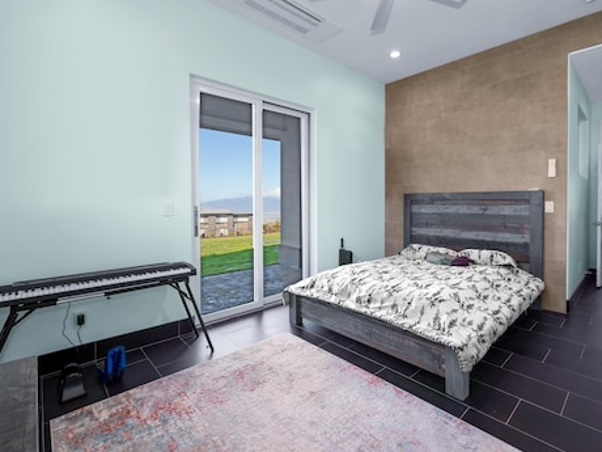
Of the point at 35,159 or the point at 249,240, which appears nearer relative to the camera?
the point at 35,159

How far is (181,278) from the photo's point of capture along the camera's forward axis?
2.65 metres

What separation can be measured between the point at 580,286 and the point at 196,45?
17.8ft

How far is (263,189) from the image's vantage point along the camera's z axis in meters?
3.80

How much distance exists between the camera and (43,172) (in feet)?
8.24

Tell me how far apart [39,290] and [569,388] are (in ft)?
11.1

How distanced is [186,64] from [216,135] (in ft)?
2.22

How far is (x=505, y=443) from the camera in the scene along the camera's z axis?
1.53m

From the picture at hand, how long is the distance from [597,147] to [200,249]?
588cm

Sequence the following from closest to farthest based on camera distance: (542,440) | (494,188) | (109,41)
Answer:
(542,440) < (109,41) < (494,188)

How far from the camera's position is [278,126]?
3.94m

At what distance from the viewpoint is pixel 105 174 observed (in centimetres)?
273

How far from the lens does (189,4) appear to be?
307 cm

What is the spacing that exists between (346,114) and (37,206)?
3392 millimetres

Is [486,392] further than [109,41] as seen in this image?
No

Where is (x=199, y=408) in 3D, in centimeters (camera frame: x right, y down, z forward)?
(-57, 106, 201)

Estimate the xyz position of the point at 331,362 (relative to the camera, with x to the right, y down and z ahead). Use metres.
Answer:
(0.25, 1.02, 2.45)

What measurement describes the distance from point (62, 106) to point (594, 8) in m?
4.70

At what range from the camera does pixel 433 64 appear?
4.16 metres

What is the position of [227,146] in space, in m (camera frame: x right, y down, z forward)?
(-0.75, -0.85, 3.55)

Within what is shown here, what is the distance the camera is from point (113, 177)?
2.77m

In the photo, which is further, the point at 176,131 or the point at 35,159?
the point at 176,131

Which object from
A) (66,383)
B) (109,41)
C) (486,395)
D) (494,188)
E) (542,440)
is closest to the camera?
(542,440)
